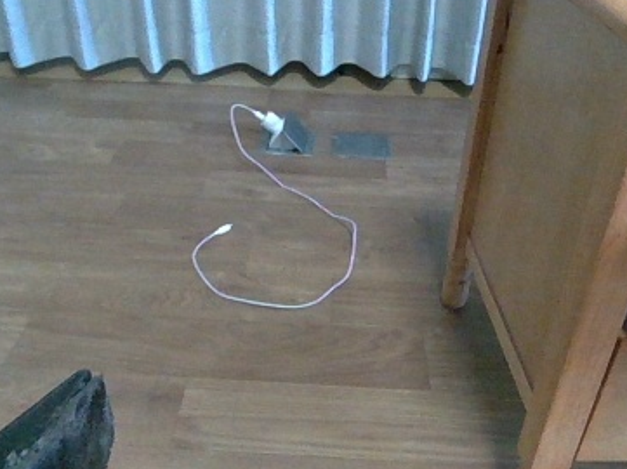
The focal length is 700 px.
> Give the depth of the nightstand at (577, 165) relative to the camera. Report lengths in inches. Roughly is fine. Answer in a sentence.
It's 21 inches away.
> Seen from the camera, which is farther off, the point at (191, 308) or the point at (202, 85)? Answer in a sentence.
I'd go with the point at (202, 85).
> Range to the point at (153, 92) in inches? Roughly is fine. Tell me briefly.
Around 70 inches.
